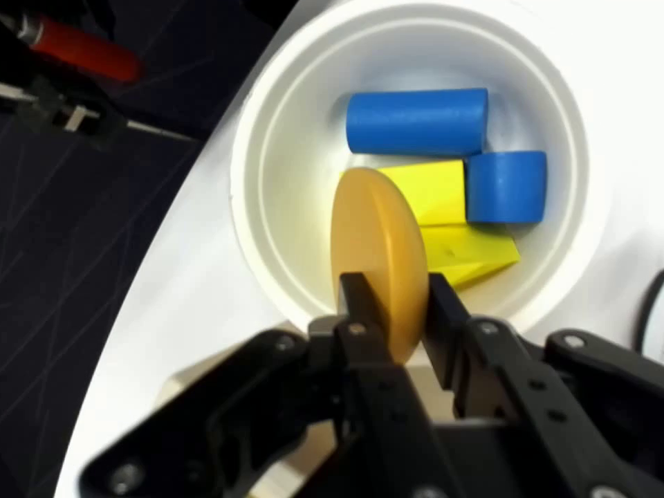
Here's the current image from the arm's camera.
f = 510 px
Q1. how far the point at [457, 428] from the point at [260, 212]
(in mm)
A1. 173 millimetres

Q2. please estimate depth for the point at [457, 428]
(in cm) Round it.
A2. 10 centimetres

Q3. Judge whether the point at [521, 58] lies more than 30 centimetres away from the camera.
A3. no

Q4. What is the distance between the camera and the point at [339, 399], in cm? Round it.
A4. 11 centimetres

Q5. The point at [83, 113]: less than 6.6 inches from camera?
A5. no

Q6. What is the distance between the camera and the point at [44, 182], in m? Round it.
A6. 1.42 metres

